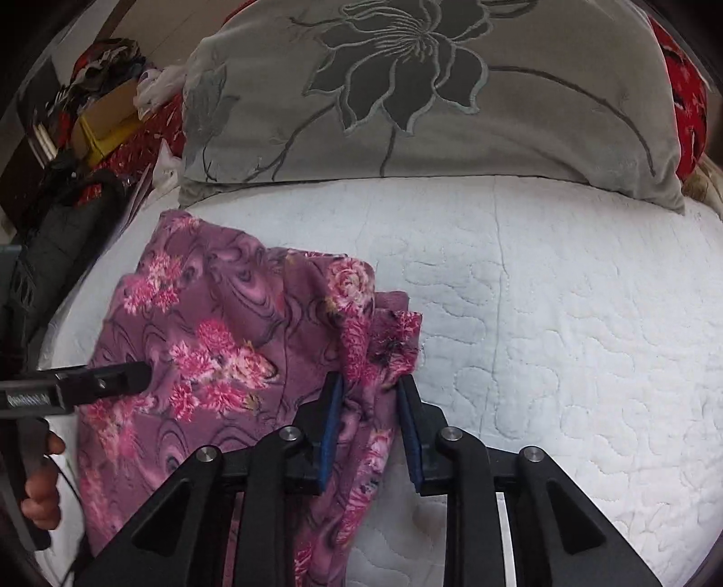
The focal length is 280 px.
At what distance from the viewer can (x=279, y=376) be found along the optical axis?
11.7cm

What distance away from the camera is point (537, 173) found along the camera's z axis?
0.173 meters

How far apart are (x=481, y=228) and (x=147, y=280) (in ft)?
0.714

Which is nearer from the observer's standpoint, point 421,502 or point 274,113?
point 421,502

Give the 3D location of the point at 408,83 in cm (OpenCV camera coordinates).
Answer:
(3.4, -17.8, 16.6)

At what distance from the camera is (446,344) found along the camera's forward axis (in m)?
0.126

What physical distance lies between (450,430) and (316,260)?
0.088 metres

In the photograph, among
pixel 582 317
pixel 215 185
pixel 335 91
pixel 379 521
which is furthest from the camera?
pixel 215 185

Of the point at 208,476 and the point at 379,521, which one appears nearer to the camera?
the point at 208,476

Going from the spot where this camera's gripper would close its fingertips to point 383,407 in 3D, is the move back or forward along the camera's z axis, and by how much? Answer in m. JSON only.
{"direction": "back", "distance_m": 0.028}

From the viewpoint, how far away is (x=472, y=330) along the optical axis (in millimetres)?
126

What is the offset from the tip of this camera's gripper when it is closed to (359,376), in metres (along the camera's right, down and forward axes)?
(-0.003, -0.009, -0.022)

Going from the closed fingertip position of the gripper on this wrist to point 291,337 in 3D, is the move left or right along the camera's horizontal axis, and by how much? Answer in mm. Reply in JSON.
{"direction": "left", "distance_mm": 34}

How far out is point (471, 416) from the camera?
106 mm

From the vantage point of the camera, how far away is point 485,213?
0.541 ft

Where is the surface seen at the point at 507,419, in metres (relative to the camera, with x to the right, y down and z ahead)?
(0.061, 0.049, 0.101)

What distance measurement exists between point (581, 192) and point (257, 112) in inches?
12.33

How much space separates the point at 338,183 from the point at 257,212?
0.077 metres

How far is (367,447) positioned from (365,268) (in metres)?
0.075

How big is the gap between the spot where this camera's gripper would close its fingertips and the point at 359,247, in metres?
0.085

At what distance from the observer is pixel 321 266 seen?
0.120 metres

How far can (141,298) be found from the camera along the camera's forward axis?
0.427 ft

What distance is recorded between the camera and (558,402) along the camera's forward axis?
9.7 cm

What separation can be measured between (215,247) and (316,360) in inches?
3.46

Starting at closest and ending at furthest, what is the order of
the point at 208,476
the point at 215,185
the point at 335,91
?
1. the point at 208,476
2. the point at 335,91
3. the point at 215,185

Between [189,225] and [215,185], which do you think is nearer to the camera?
[189,225]

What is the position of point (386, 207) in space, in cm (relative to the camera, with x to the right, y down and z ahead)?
(1.5, -7.0, 18.8)
